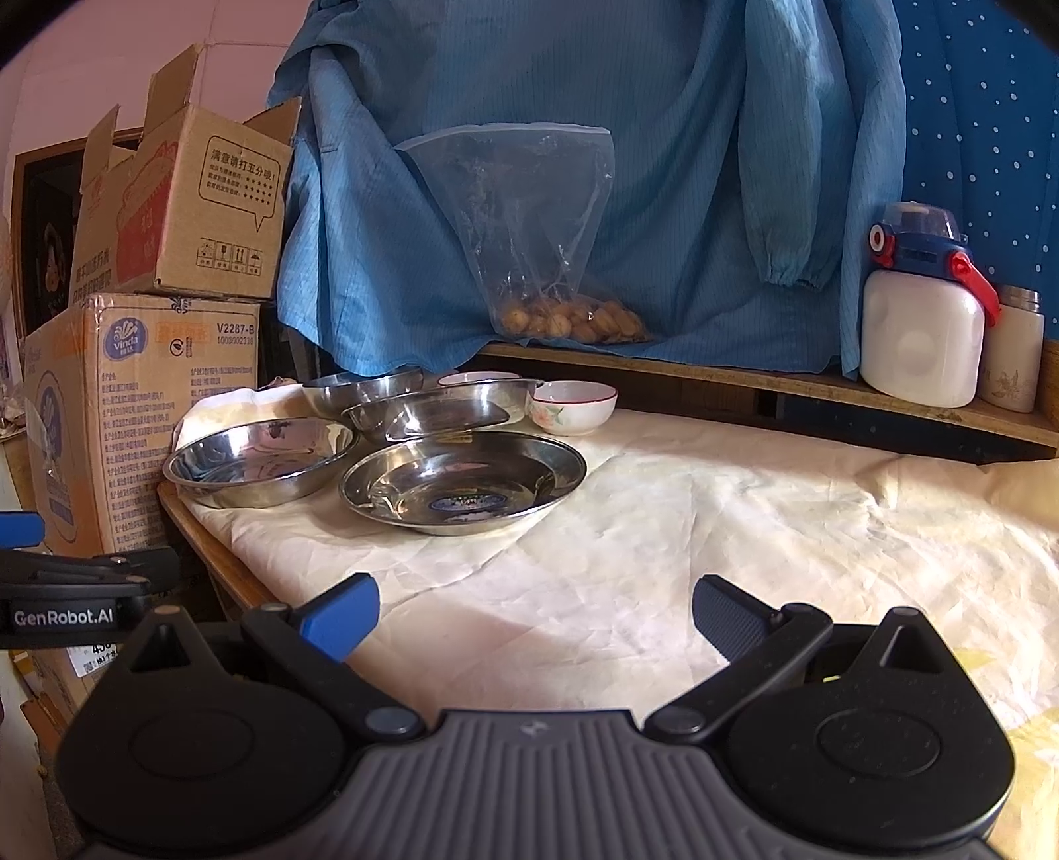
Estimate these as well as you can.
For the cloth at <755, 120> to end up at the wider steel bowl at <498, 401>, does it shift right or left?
left
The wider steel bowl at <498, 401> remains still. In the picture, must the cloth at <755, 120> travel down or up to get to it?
down
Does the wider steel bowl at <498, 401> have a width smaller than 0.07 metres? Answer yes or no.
yes
